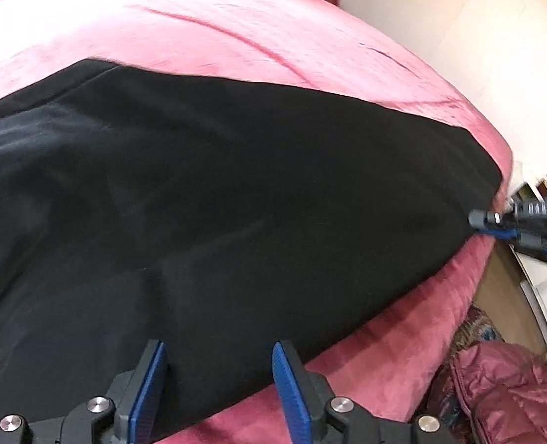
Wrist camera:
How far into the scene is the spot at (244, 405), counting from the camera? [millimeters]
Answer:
124mm or so.
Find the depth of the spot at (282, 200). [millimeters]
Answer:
Depth: 185mm.
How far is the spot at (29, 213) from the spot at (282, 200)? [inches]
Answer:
The distance is about 5.7in.
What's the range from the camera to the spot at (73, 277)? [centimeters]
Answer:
Roughly 11.6cm.
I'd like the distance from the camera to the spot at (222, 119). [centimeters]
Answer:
It's roughly 20.8cm from the lens.
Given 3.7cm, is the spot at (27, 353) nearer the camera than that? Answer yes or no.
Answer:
no
